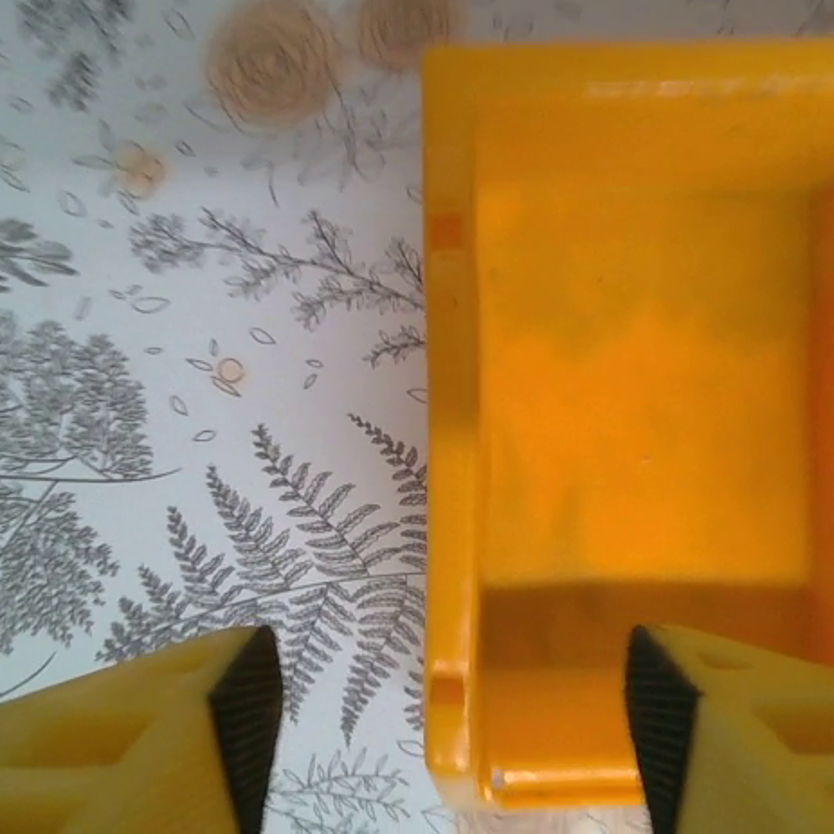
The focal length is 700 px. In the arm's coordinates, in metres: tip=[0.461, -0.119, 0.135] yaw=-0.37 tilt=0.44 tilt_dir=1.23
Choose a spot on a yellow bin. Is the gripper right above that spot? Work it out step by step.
Yellow bin: at (651, 384)
Where the gripper would land: (455, 579)
Gap right in the picture ≈ 0.058 m
Gap up in the picture ≈ 0.038 m
Picture right, in the arm's axes = (cos(yaw), sin(yaw)) = (cos(-0.37), sin(-0.37)) = (0.932, -0.362)
Picture up, in the arm's axes = (-sin(yaw), cos(yaw)) = (0.362, 0.932)
Move = gap right · picture right + gap up · picture up = 0.058 · (0.932, -0.362) + 0.038 · (0.362, 0.932) = (0.068, 0.014) m
New position = tip + move = (0.461, -0.119) + (0.068, 0.014) = (0.529, -0.105) m
Distance to move = √(0.068² + 0.014²) = 0.069 m
Lined up (within 0.02 m)? 0.069 ≥ 0.02, so no
